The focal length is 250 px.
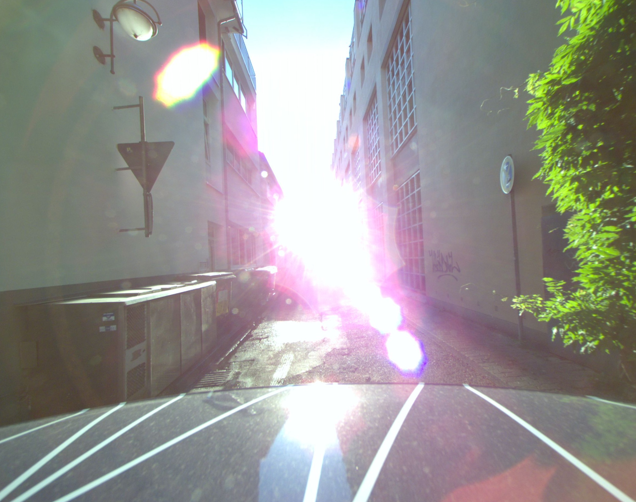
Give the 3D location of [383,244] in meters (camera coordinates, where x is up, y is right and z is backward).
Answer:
(0.39, 3.70, -13.91)

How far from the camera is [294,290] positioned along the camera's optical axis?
604 inches

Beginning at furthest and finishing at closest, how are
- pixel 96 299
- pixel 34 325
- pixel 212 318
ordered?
pixel 212 318 → pixel 96 299 → pixel 34 325

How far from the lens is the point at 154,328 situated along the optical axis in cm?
317

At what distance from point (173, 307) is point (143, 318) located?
0.53 meters

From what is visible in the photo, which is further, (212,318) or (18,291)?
(212,318)

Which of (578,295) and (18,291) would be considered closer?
(578,295)

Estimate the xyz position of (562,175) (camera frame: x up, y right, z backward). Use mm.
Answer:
(574, 1855, -1805)

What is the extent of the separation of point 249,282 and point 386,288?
6.37m

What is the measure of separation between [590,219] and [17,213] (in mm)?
5270

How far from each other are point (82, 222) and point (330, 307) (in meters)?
7.14

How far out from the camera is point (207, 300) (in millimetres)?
4684

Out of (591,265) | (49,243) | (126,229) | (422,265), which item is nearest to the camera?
(591,265)

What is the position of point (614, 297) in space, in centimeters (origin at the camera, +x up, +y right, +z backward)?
(-33, 212, -166)

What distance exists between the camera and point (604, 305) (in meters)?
1.72

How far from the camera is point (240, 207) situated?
10.1m

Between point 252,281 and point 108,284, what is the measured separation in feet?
17.4

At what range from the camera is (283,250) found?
21.0 meters

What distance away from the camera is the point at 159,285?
489 cm

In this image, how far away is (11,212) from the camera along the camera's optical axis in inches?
106

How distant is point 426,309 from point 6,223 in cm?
815

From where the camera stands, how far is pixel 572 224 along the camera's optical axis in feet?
5.88

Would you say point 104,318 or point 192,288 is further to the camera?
point 192,288
